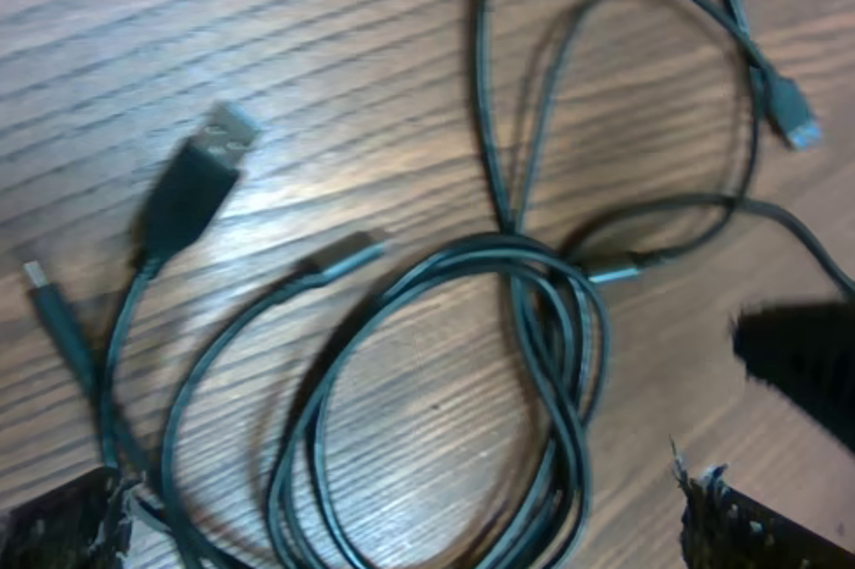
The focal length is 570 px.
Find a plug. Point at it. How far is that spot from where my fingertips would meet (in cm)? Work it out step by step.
Where the fingertips would meet: at (408, 503), depth ≈ 9.5 cm
Plug: at (199, 178), depth ≈ 14.6 cm
Forward = object depth − fingertip depth = 14.6 − 9.5 = 5.1 cm
Right of the fingertips ≈ -5.4 cm
Down from the fingertips ≈ -6.5 cm
Straight-line distance = √(forward² + right² + down²) = √(5.1² + (-5.4)² + (-6.5)²) = 9.9 cm
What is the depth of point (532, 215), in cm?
21.3
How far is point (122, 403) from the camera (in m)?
0.159
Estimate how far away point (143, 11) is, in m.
0.151
